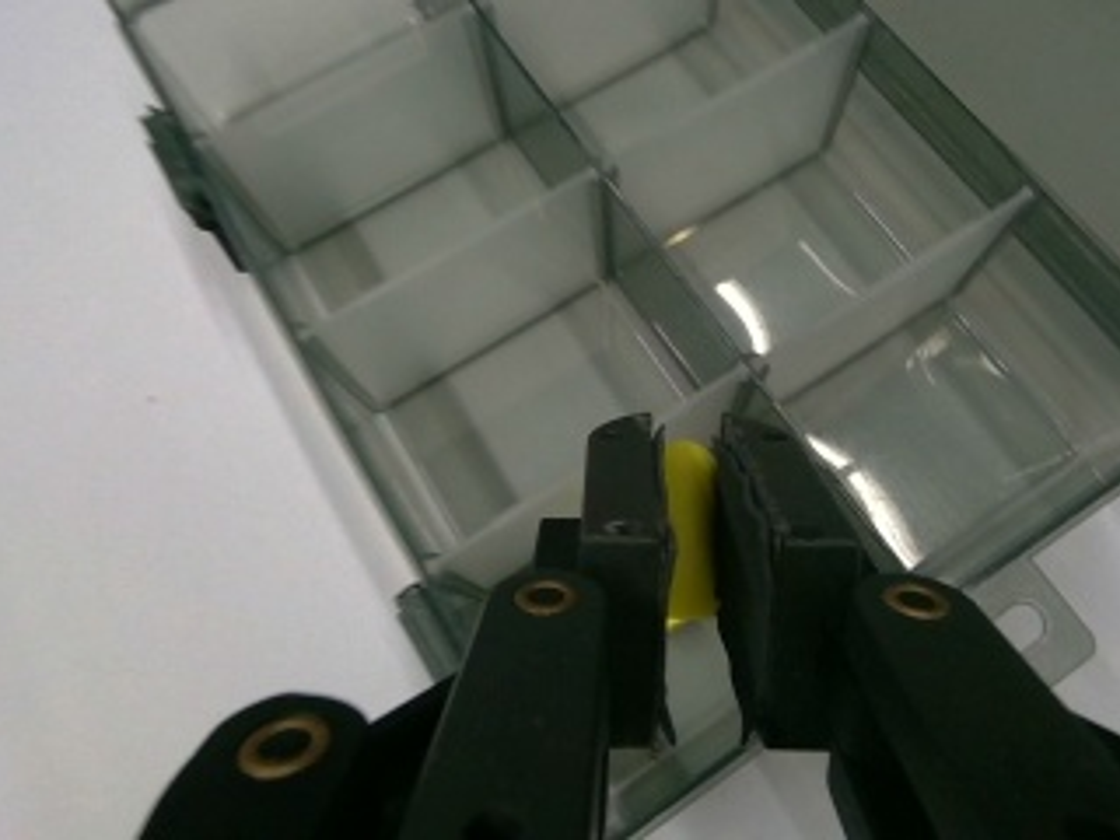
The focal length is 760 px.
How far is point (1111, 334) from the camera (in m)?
0.142
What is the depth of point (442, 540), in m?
0.164
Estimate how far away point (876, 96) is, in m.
0.175
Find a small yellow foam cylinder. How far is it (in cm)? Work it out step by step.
Pixel: (687, 460)
Opposite edges: (691, 442), (691, 621)
Apparent size = 621 - 442 = 179 px
Actual size: about 2.2 cm
Distance from the camera = focal length * actual size / apparent size = 760 * 2.2 / 179 = 9.3 cm
